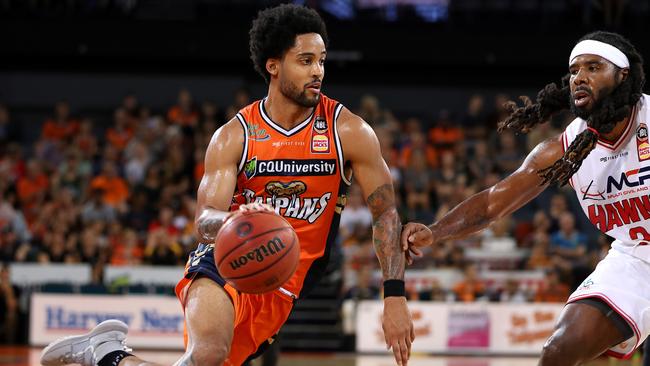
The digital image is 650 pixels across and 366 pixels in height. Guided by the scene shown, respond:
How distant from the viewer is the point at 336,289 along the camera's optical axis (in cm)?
1453

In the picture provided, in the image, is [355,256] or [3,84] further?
[3,84]

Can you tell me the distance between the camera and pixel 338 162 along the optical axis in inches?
217

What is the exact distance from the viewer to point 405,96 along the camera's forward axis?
65.1 feet

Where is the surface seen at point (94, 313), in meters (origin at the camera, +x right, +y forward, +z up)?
(-3.17, 13.58, -1.80)

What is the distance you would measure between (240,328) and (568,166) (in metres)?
2.01

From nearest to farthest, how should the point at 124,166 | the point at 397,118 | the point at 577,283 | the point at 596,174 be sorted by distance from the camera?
1. the point at 596,174
2. the point at 577,283
3. the point at 124,166
4. the point at 397,118

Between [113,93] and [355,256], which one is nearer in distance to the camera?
[355,256]

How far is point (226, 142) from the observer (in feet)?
18.0

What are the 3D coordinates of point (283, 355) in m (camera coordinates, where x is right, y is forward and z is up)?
(-0.56, 13.23, -2.31)

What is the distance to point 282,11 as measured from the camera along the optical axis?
564 cm

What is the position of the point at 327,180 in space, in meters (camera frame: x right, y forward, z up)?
(0.01, 5.51, 0.01)

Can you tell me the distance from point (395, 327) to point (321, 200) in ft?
2.99

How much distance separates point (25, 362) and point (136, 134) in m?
6.25

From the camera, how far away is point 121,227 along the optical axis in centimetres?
1485

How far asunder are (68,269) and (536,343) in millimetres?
6662

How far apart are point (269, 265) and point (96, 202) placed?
35.4ft

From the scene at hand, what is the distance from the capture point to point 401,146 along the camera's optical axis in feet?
54.1

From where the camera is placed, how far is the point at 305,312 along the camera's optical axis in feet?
47.3

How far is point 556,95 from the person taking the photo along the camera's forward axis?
589 cm

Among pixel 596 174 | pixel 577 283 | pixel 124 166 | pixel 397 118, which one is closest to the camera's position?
pixel 596 174

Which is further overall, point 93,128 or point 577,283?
point 93,128

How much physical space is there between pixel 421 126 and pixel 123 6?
601cm
